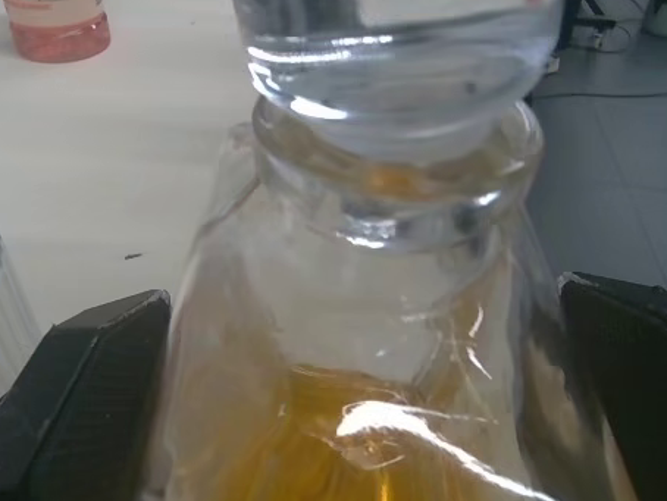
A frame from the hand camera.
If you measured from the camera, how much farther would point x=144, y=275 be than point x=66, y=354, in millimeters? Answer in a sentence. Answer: How much farther point x=144, y=275 is than point x=66, y=354 from the camera: 153 millimetres.
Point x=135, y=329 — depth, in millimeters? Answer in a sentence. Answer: Point x=135, y=329 sits 79 millimetres from the camera.
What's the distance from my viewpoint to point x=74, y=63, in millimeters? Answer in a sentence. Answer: From the lens, point x=74, y=63 is about 364 millimetres away.
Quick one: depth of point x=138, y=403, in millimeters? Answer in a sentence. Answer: From where the picture was taken, point x=138, y=403 is about 76 millimetres away.
